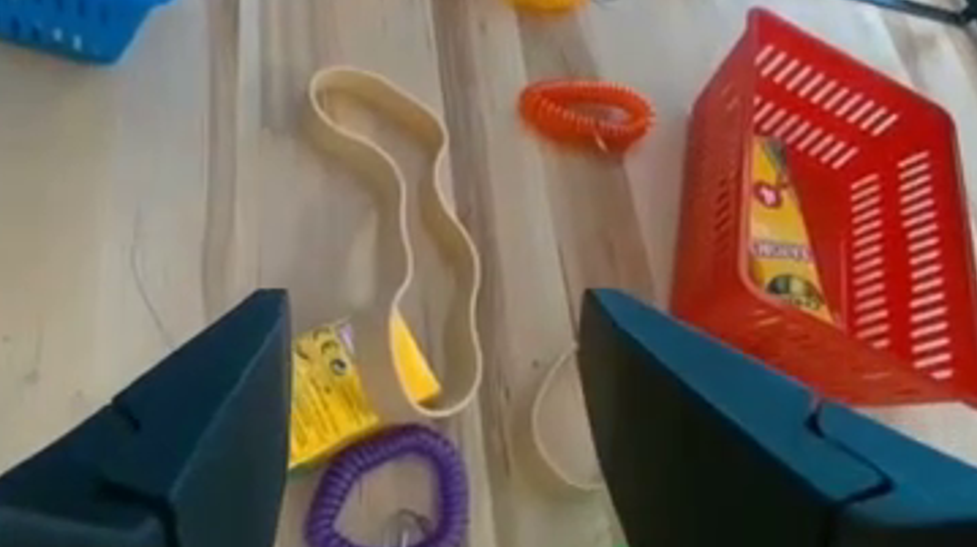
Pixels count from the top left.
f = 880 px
(1) Should a planner that only sees the right half of the picture be able to grasp the small yellow crayon packet at (x=330, y=393)?
(A) no
(B) yes
Solution: A
(2) If you were aiming the camera, would you swing it right or left to put the small yellow crayon packet at (x=330, y=393) dead centre?
(A) left
(B) right
Solution: A
(3) With pixel rows counted downward from the top edge, which has the larger row number, the small yellow crayon packet at (x=330, y=393) or the orange coil at (x=583, y=110)?
(A) the small yellow crayon packet
(B) the orange coil
Solution: A
